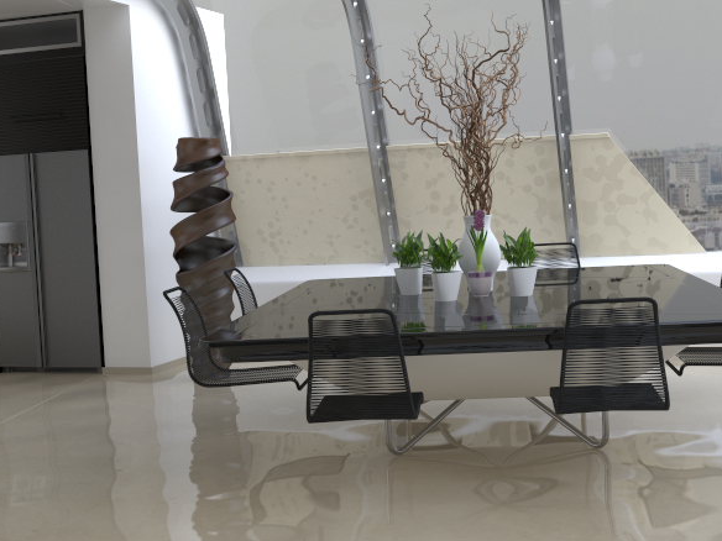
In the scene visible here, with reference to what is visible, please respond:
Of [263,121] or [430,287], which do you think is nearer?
[430,287]

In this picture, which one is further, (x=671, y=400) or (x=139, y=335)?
(x=139, y=335)

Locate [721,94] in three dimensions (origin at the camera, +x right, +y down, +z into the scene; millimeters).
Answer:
(2736, -1336, 8170)

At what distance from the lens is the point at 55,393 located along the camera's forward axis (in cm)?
815

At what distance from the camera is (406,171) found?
917 centimetres

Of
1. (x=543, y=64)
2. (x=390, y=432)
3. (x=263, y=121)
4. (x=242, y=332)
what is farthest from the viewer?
(x=263, y=121)

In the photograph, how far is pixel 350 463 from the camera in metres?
5.56

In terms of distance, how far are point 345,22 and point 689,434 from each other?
185 inches

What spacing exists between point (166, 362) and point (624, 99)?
4.21 metres

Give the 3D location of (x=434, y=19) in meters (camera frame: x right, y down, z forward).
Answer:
(0.59, -2.01, 8.68)

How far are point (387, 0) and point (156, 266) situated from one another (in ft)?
9.26

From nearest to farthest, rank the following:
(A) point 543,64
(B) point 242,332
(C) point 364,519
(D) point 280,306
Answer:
(C) point 364,519 < (B) point 242,332 < (D) point 280,306 < (A) point 543,64

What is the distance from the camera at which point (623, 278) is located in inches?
256

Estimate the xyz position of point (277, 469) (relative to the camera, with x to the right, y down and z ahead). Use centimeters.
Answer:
(-41, 99, 552)

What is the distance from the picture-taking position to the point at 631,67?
832 cm

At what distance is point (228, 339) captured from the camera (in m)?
4.77

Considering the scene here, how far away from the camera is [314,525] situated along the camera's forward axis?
4.58 m

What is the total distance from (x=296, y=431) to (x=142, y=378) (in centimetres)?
258

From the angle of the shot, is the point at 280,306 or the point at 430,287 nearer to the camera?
the point at 280,306

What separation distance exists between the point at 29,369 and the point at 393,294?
166 inches

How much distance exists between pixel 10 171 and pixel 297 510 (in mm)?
5318

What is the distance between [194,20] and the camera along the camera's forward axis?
9.29 meters

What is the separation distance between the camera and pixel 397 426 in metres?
6.34
